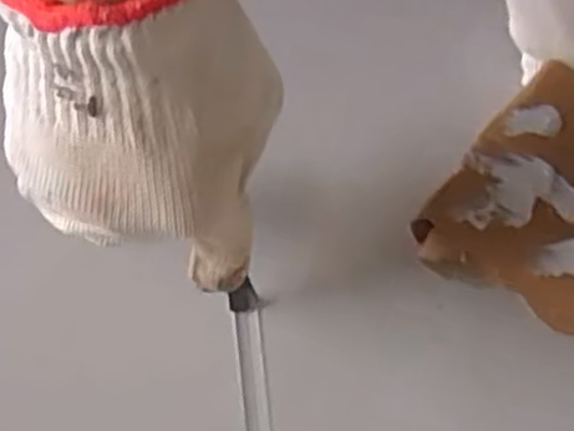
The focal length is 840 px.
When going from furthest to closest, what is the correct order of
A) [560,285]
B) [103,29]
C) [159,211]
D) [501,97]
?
[501,97] → [560,285] → [159,211] → [103,29]

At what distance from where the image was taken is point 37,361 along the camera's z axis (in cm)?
51.7

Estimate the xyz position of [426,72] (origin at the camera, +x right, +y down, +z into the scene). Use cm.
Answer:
(7.3, -7.5, 43.9)

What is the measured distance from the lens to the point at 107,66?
0.27 meters

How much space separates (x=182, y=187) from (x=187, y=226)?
1.4cm

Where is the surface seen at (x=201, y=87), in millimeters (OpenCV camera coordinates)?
(-28, -42, 280)

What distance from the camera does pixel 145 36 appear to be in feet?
0.88

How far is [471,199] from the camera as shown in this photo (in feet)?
1.18

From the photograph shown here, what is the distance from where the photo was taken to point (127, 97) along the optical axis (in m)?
0.28

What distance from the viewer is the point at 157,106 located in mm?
278

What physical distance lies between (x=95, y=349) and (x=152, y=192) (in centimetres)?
25.8

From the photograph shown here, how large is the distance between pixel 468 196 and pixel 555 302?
5.9 cm

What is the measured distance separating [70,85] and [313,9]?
0.606 ft

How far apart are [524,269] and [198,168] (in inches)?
5.95

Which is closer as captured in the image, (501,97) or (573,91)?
(573,91)

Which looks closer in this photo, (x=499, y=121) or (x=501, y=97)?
(x=499, y=121)

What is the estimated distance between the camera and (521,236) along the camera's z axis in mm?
353

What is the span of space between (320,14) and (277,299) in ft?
0.49

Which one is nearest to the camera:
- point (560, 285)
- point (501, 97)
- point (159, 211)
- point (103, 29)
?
point (103, 29)

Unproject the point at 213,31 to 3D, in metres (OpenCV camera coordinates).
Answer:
(-0.024, -0.061, 0.283)

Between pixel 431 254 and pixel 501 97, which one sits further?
pixel 501 97

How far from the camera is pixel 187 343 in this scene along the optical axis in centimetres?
50.5

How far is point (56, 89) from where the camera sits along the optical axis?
0.29 meters
